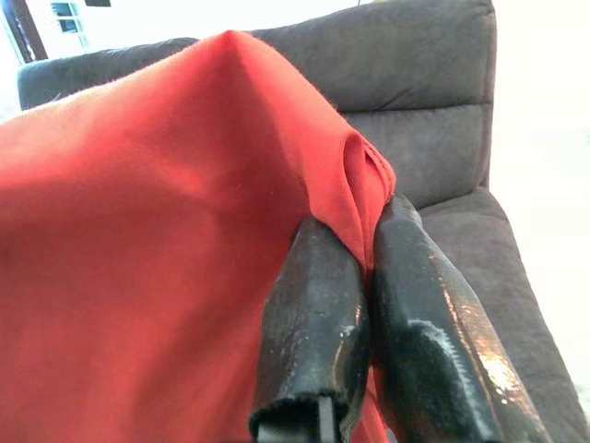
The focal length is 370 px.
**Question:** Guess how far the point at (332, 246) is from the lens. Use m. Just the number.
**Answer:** 0.064

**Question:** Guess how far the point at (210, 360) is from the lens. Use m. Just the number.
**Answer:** 0.106

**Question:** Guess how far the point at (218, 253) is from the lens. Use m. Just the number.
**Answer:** 0.096

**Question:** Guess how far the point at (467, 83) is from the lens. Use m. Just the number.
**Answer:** 0.696

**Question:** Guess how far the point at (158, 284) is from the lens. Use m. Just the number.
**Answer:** 0.101

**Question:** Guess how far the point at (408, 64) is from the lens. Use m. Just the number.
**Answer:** 0.695

